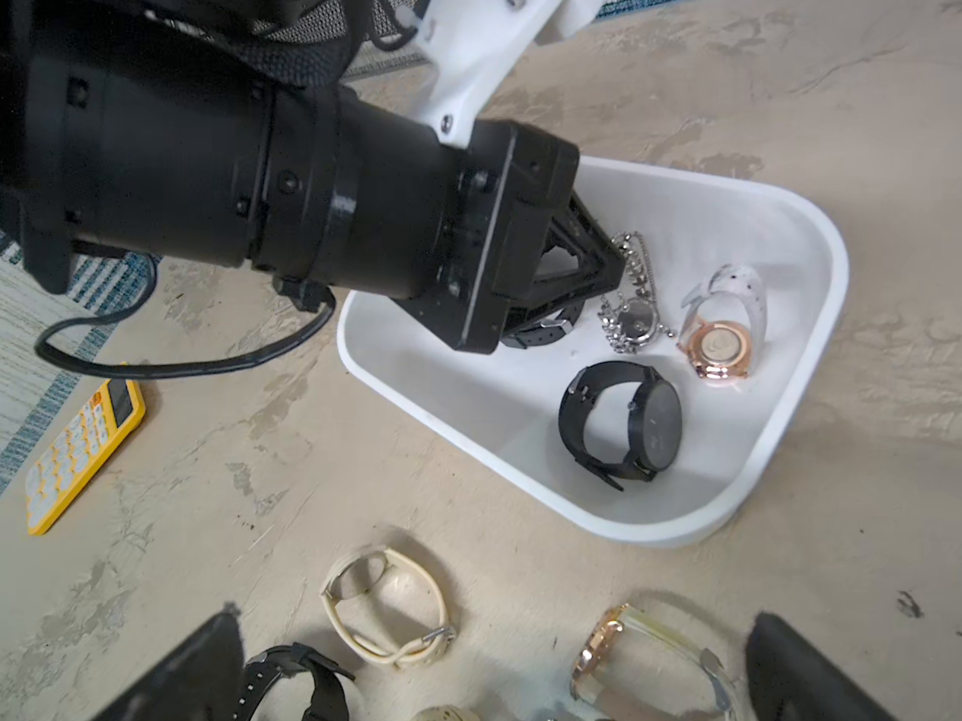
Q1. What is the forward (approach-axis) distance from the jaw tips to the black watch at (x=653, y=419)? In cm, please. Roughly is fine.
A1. 14 centimetres ahead.

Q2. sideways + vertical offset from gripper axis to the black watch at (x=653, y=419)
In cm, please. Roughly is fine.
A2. In the tool frame, pointing the fingers straight at the black watch at (x=653, y=419) calls for a shift of 7 centimetres to the right and 4 centimetres down.

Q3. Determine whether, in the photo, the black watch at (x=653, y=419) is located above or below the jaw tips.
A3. In the photo, the black watch at (x=653, y=419) is above the jaw tips.

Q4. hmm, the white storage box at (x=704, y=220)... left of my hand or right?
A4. For the white storage box at (x=704, y=220), it's right.

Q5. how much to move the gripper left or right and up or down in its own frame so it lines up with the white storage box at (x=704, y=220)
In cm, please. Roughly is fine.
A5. Shift 11 centimetres to the right and 3 centimetres up.

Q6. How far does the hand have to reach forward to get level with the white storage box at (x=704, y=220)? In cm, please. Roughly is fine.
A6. Around 21 centimetres to go.

